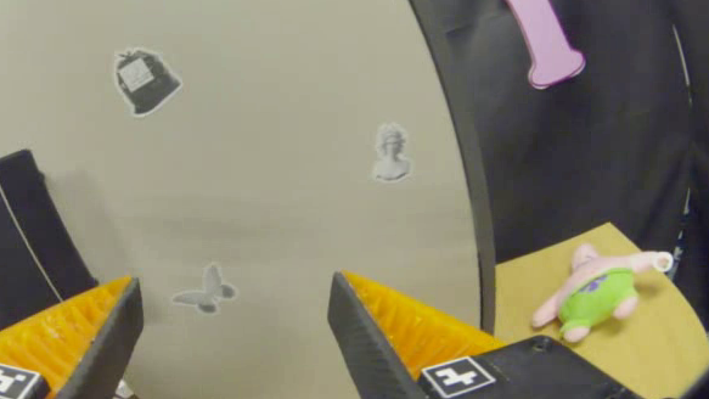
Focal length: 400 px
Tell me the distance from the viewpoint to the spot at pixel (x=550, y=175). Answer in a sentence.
It's roughly 77.3 centimeters from the lens.
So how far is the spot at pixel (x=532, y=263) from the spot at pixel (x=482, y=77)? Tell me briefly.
43.7 centimeters
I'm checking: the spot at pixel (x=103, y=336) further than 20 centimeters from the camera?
no
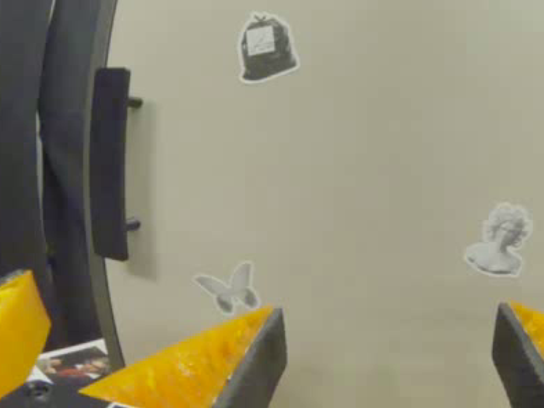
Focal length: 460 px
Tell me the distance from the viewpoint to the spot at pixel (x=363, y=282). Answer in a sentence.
It's roughly 28.7 centimeters from the lens.
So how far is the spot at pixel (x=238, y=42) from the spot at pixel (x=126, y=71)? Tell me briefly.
8.6 centimeters
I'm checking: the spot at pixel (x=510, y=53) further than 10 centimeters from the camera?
yes
